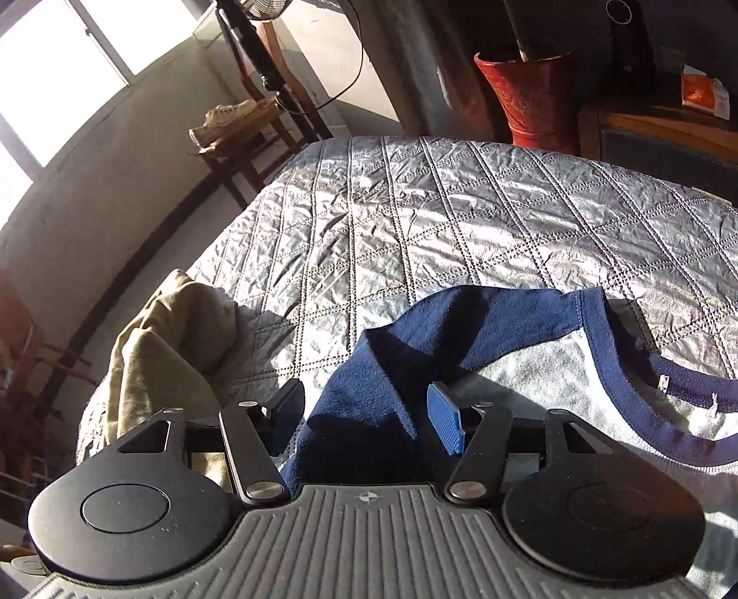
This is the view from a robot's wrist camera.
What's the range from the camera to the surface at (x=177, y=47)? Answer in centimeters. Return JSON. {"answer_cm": 142.1}
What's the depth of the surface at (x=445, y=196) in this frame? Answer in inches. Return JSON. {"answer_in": 12.1}
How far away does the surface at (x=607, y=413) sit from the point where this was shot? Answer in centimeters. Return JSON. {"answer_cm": 14.6}
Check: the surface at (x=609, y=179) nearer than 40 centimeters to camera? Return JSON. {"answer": true}
